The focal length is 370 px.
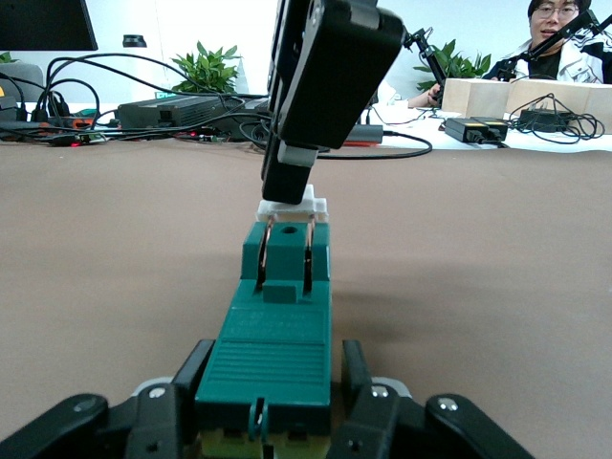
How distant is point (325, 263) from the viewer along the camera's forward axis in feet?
0.57

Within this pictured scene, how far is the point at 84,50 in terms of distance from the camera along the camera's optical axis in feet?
2.39

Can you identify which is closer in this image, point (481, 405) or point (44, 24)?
point (481, 405)

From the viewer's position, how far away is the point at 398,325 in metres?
0.20

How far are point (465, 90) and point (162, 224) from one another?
960 mm

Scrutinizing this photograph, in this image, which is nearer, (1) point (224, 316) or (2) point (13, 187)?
(1) point (224, 316)

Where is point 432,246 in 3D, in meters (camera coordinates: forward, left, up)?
(0.279, -0.093, -0.009)

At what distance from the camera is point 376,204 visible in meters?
0.36

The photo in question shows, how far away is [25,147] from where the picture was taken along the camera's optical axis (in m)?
0.60

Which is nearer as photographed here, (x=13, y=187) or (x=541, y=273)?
(x=541, y=273)

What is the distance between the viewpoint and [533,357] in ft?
0.57

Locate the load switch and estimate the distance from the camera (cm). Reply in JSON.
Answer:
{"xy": [277, 326], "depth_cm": 14.5}

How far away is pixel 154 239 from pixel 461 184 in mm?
329

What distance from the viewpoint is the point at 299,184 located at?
0.20 meters

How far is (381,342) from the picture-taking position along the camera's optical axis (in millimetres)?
182

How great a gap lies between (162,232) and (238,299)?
0.17 meters

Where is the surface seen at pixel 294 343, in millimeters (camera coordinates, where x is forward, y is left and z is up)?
(137, 5, -41)

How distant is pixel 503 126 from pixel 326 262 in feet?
2.18
